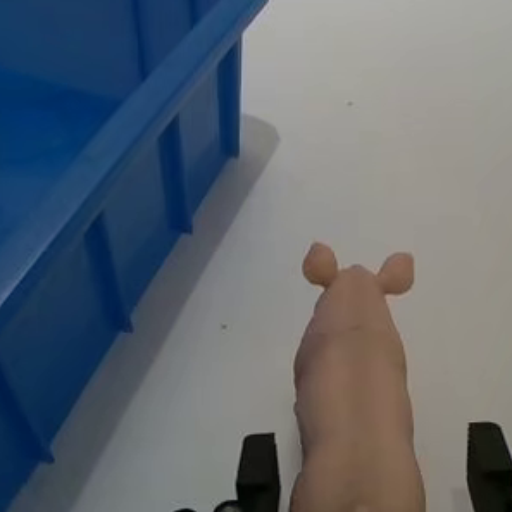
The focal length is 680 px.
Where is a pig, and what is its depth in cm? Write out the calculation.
Pixel: (354, 385)
Edge pixels: (297, 419), (412, 423)
Size in the image = √((412 − 297)² + (423 − 419)²) = 115 px
Actual size ≈ 2.8 cm
Distance from the camera = focal length × actual size ÷ size in the image = 680 × 2.8 ÷ 115 = 16.6 cm
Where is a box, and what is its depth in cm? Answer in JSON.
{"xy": [176, 124], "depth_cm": 20.3}
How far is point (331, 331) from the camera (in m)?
0.172
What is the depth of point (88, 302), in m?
0.184
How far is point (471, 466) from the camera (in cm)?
16.2
